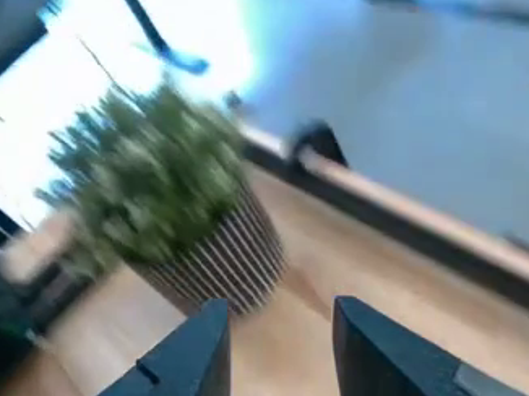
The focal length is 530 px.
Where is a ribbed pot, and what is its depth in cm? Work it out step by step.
Location: (232, 266)
Edge pixels: (173, 302), (275, 229)
Span in pixels = √((275 - 173)² + (302 - 229)²) = 125 px
True span ≈ 11.5 cm
Distance = focal length · true span / span in pixels = 530 · 11.5 / 125 = 48.8 cm
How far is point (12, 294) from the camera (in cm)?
61.8
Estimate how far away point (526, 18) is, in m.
1.803
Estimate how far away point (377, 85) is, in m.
1.910
